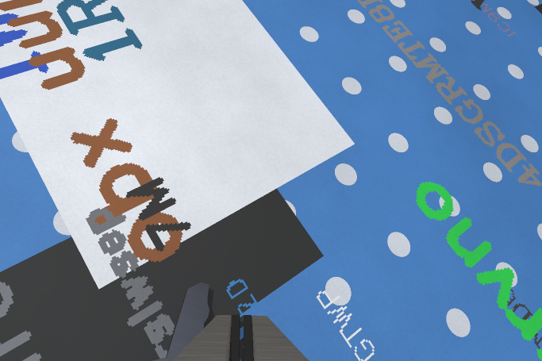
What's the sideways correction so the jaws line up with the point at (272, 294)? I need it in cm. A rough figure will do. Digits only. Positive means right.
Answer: +1
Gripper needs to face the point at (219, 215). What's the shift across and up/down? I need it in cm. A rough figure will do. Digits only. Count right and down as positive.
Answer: [-1, -3]
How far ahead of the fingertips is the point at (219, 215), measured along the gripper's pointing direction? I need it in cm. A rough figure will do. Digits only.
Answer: 2
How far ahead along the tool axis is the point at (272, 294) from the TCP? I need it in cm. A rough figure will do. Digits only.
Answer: 1
